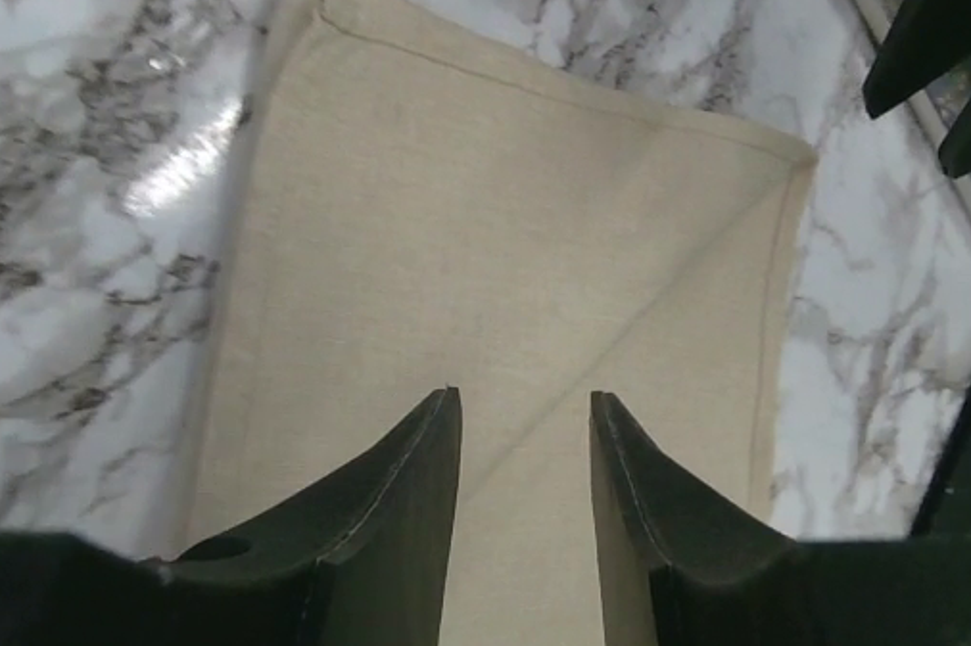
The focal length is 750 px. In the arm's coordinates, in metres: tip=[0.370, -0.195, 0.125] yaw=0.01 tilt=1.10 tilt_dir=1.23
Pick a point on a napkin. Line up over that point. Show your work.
Napkin: pixel (515, 211)
Where the gripper would land: (355, 406)
Gap right in the image ≈ 0.056 m
Gap up in the image ≈ 0.069 m
Image right, in the arm's axes = (cos(yaw), sin(yaw)) = (cos(0.01), sin(0.01)) = (1.000, 0.010)
Image up, in the arm's axes = (-sin(yaw), cos(yaw)) = (-0.010, 1.000)
Move = gap right · image right + gap up · image up = 0.056 · (1.000, 0.010) + 0.069 · (-0.010, 1.000) = (0.055, 0.070) m
Target = tip + move = (0.370, -0.195) + (0.055, 0.070) = (0.425, -0.125) m
Length of the move = √(0.055² + 0.070²) = 0.089 m
Lined up to begin with (within 0.02 m)? 0.089 ≥ 0.02, so no
